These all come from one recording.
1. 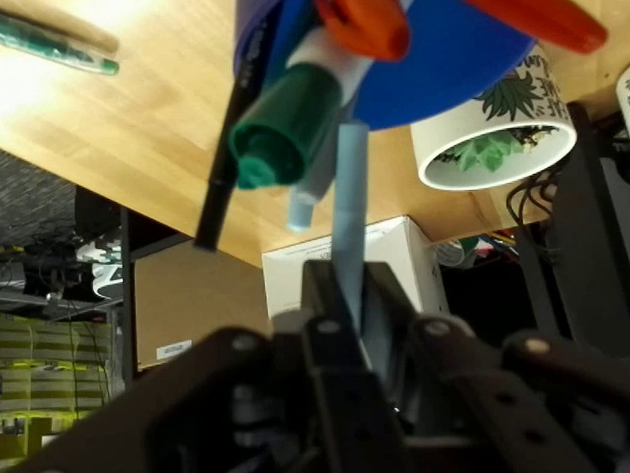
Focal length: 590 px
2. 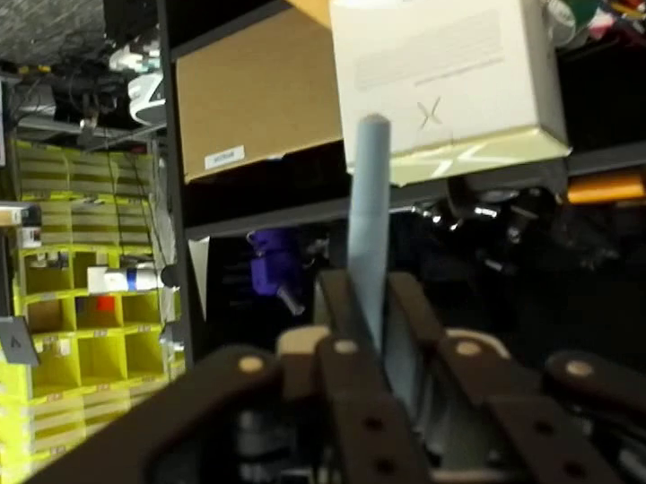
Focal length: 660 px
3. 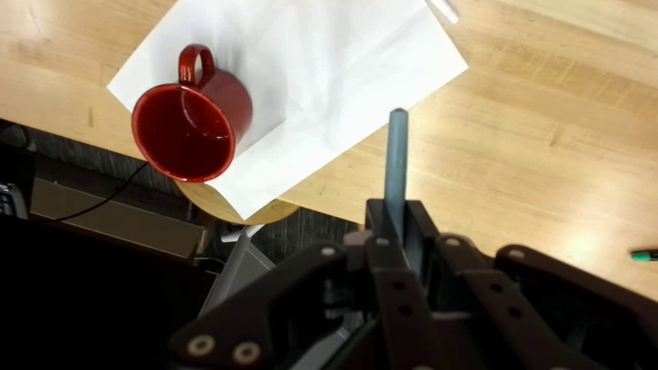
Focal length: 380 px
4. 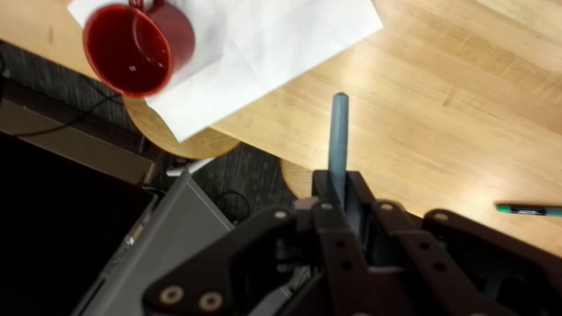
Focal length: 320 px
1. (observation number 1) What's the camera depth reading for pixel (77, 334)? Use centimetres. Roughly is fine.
It's roughly 365 cm from the lens.
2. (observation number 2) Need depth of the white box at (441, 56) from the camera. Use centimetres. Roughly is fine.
Roughly 54 cm.
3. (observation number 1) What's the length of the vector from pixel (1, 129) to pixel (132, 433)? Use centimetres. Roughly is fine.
~31 cm
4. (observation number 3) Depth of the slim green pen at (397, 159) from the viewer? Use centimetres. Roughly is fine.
Around 16 cm.
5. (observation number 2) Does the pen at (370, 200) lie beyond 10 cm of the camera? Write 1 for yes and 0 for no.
1
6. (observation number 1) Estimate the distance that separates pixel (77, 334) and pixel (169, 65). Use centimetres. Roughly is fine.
Somewhere around 372 cm.
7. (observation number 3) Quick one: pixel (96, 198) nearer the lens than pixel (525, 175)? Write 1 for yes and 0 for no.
0
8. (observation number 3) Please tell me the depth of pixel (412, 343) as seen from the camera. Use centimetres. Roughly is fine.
Somewhere near 7 cm.
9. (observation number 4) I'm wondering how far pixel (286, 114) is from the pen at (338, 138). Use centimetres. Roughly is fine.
Approximately 27 cm.
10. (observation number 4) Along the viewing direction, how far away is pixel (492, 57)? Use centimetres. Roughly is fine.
Close to 35 cm.
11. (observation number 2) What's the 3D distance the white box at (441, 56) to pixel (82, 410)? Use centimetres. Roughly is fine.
Around 312 cm, point to point.
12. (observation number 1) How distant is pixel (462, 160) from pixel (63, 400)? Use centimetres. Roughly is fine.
I get 355 cm.
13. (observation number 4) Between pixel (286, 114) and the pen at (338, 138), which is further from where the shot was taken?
Pixel (286, 114).
